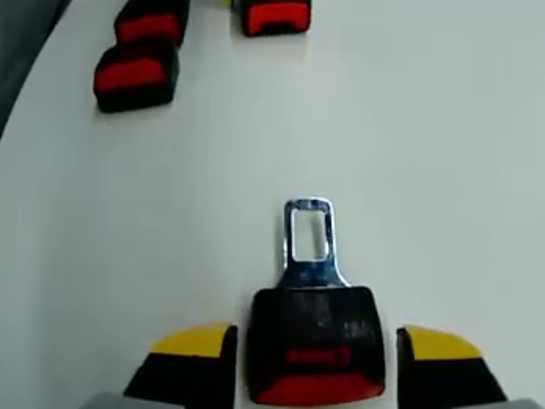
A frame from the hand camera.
<question>I'd like the distance from the camera to point x=347, y=250.</question>
<answer>About 15.2 centimeters.</answer>
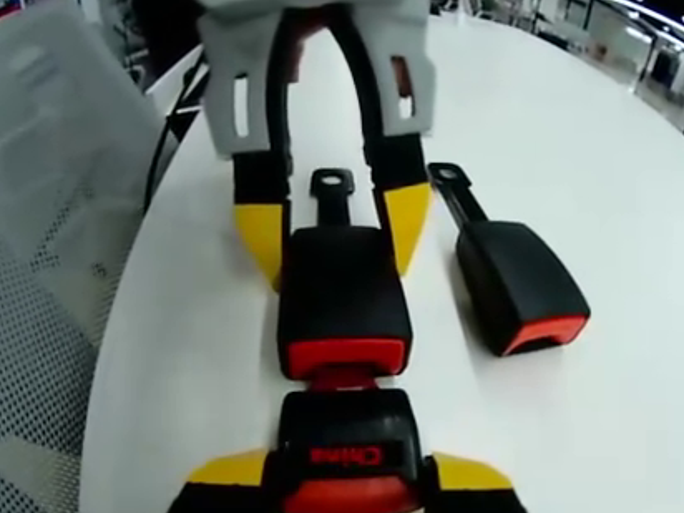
<question>I'd like the distance from the camera to point x=593, y=490.</question>
<answer>About 10.2 centimeters.</answer>
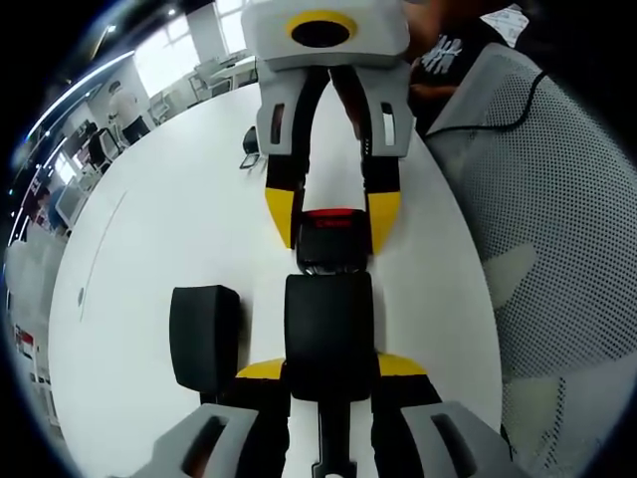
<question>I'd like the distance from the camera to point x=294, y=83.</question>
<answer>About 9.9 centimeters.</answer>
